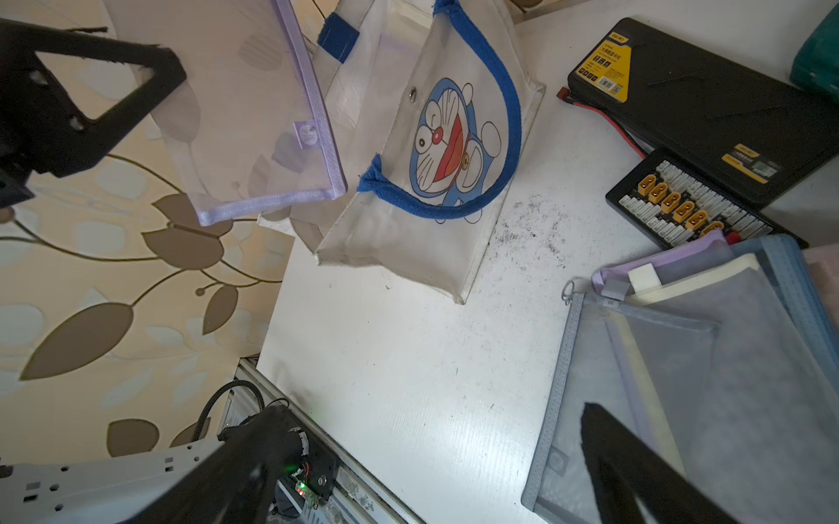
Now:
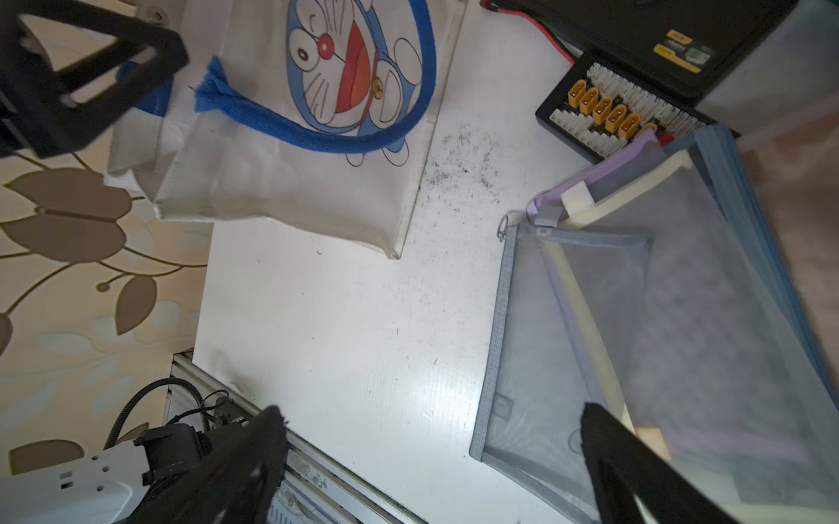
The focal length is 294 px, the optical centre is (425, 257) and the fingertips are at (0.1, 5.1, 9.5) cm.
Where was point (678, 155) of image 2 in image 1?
[745, 257]
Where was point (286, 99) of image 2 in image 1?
[405, 175]
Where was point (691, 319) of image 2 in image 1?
[757, 407]
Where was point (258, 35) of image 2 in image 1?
[403, 135]
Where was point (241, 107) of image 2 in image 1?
[387, 189]
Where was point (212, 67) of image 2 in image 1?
[374, 162]
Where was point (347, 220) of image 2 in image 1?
[426, 266]
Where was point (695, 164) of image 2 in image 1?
[762, 267]
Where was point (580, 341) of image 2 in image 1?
[641, 407]
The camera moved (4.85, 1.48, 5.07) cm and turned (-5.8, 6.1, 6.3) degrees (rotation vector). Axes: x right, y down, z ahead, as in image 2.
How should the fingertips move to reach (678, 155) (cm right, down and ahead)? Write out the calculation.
Same point in image 1: (745, 257)
Lens distortion: small, but non-square pixels can throw off triangulation
Depth by eye ~ 20.0 cm
Right of the camera ~ 17.2 cm
Down from the camera ~ -6.4 cm
From the fingertips = (right, down, depth) - fingertips = (17.2, -6.4, 20.0) - (0.1, 5.1, 9.5) = (17.1, -11.5, 10.5) cm
Between the fingers? no
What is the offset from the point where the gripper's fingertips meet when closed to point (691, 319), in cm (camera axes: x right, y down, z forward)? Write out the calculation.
Same point in image 1: (757, 407)
Lens distortion: small
Without the rotation = (757, 407) rotated by (5.8, -6.1, -6.3) degrees = (694, 328)
Parallax in y = 328 - 319 = 9 px, too small to triangulate
Depth by eye ~ 22.1 cm
Right of the camera ~ 20.0 cm
Down from the camera ~ 4.4 cm
From the fingertips = (right, down, depth) - fingertips = (20.0, 4.4, 22.1) - (0.1, 5.1, 9.5) = (19.9, -0.7, 12.6) cm
Between the fingers? no
